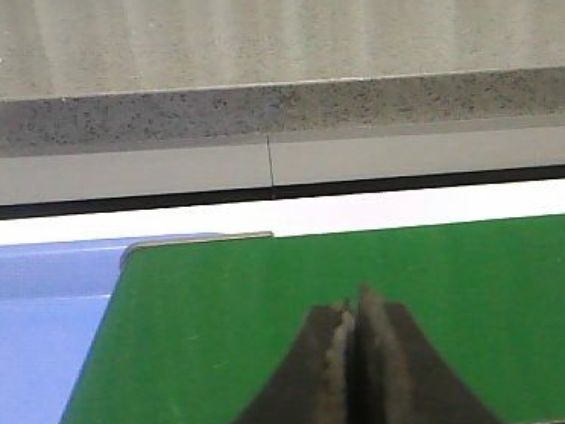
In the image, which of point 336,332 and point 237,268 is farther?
point 237,268

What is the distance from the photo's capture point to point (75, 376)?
1.379 ft

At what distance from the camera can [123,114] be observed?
1.869 ft

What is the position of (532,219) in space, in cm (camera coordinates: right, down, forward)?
(13.3, 0.4, 38.8)

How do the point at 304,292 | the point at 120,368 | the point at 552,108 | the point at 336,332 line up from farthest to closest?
the point at 552,108, the point at 304,292, the point at 120,368, the point at 336,332

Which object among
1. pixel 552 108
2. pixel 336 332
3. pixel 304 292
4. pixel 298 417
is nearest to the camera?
pixel 298 417

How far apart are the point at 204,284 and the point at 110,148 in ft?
0.84

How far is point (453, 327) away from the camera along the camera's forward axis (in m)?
0.32

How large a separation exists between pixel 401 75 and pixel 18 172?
0.31 metres

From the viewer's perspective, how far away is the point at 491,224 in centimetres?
38.9

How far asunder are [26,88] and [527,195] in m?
0.39

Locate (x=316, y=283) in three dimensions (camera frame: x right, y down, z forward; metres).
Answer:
(0.016, 0.034, 0.359)

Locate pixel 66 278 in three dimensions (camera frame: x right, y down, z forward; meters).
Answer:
(-0.136, 0.042, 0.490)

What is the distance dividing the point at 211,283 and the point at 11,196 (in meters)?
0.31

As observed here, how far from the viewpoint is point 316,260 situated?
14.81 inches

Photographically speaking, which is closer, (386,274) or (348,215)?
(386,274)

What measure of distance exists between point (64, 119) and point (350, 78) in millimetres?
215

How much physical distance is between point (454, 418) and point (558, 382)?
21.9 cm

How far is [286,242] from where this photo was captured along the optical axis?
39.4cm

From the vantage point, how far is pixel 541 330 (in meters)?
0.31

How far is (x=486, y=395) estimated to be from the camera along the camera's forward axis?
0.28 m

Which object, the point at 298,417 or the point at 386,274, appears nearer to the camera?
the point at 298,417

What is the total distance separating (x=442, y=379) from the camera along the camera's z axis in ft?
0.30
